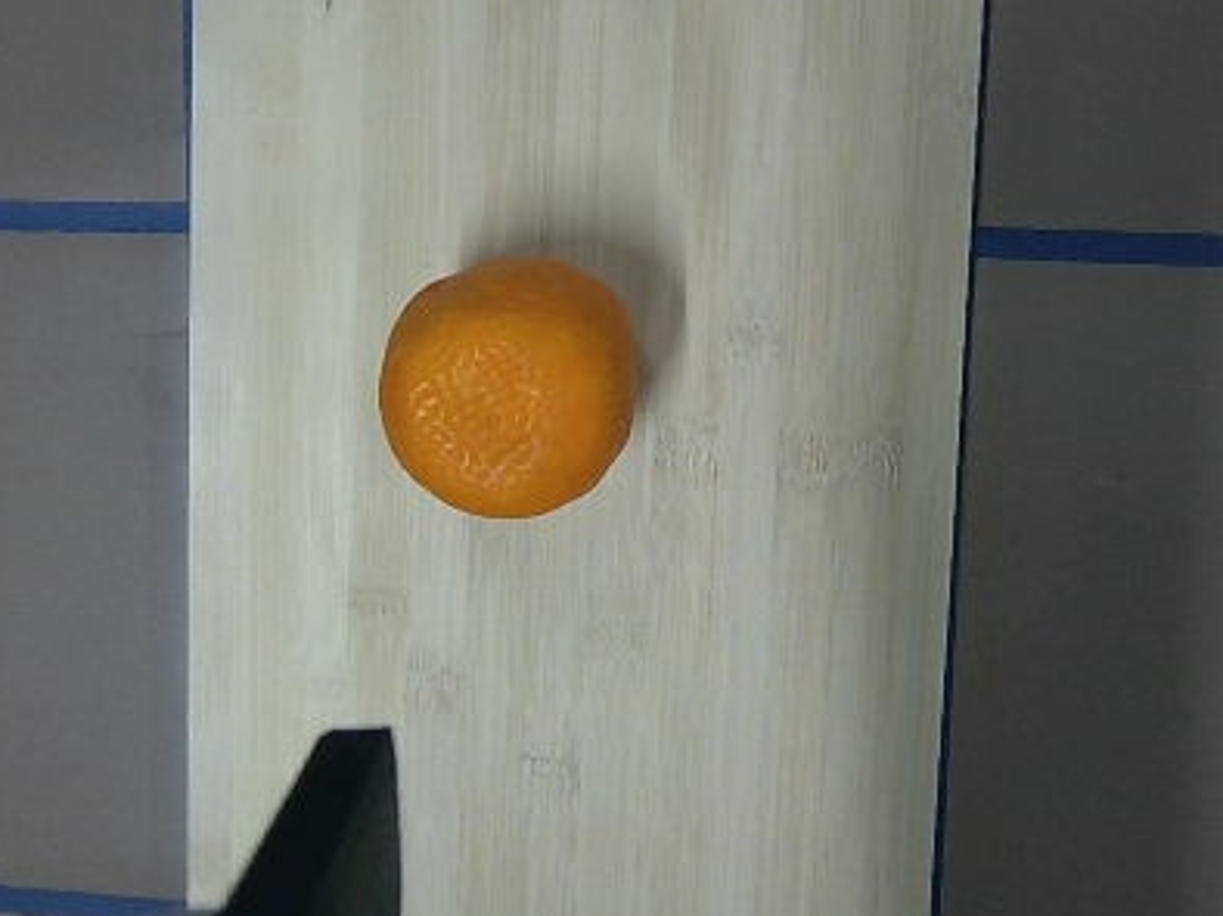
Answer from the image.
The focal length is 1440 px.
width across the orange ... 6.9 cm
